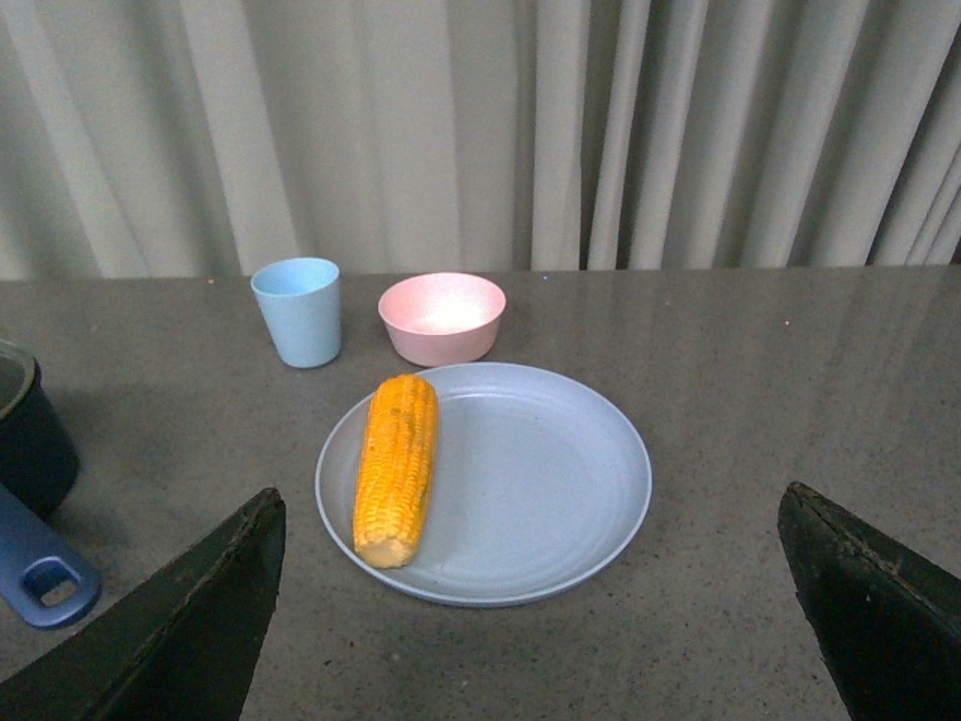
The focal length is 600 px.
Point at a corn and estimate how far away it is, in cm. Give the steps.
Position in the image: (395, 473)
Edges: (360, 466), (432, 476)
Size in the image = sqrt((432 - 360)^2 + (476 - 466)^2) = 73 px
Physical size ≈ 4.6 cm
Depth = focal length * physical size / size in the image = 600 * 4.6 / 73 = 37.8 cm
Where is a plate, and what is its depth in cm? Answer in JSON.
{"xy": [542, 472], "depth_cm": 42.8}
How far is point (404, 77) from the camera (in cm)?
59.0
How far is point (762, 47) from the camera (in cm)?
58.1
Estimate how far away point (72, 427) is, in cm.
48.4
